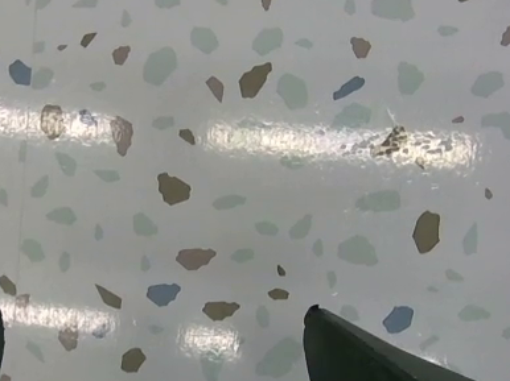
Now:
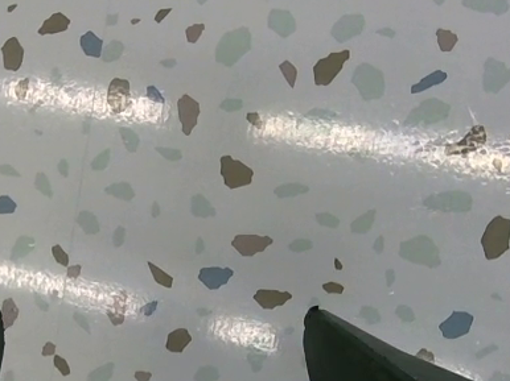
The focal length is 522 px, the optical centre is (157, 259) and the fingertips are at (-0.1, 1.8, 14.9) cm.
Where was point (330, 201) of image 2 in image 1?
[268, 209]
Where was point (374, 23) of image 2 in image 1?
[292, 35]
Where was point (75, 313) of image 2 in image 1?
[28, 342]
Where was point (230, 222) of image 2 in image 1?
[173, 238]
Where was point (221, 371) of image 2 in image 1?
out of view
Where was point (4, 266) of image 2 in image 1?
out of view
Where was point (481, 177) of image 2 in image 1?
[406, 175]
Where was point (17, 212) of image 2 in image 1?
out of view
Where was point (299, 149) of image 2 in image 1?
[233, 161]
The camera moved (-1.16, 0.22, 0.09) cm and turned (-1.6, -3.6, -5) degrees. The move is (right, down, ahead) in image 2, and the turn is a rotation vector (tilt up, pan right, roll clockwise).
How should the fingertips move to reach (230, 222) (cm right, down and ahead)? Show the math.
Same point in image 1: (173, 238)
Lens distortion: small
With the camera's turn undone = (173, 238) rotated by (1.6, 3.6, 5) degrees = (208, 226)
Parallax in x = 208 − 230 = -22 px
Pixels from centre = 208 − 157 = 51 px
Depth = (focal length × move right − pixels from centre × move ahead) / parallax = (522 × (-1.16) − 51 × 0.09) / (-22) = (-605.52 − 4.59) / (-22) = -610.11 / (-22) = 27.7 cm
Right of the camera = (x − centre x) × depth / focal length = (230 − 157) × 27.7 / 522 = 3.9 cm
Down from the camera = (y − centre y) × depth / focal length = (222 − 259) × 27.7 / 522 = -2.0 cm
Offset = (right, down, depth) − fingertips = (3.9, -2.0, 27.7) − (-0.1, 1.8, 14.9) = (4.0, -3.8, 12.8) cm
Between the fingers? no
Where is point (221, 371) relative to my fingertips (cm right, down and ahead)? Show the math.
Same point in image 1: out of view, so can't triangulate
Estimated depth ≈ 28.7 cm
Right of the camera = (x − centre x) × depth / focal length = (221 − 157) × 28.7 / 522 = 3.5 cm
Down from the camera = (y − centre y) × depth / focal length = (371 − 259) × 28.7 / 522 = 6.2 cm
Offset = (right, down, depth) − fingertips = (3.5, 6.2, 28.7) − (-0.1, 1.8, 14.9) = (3.6, 4.4, 13.8) cm
Between the fingers? no
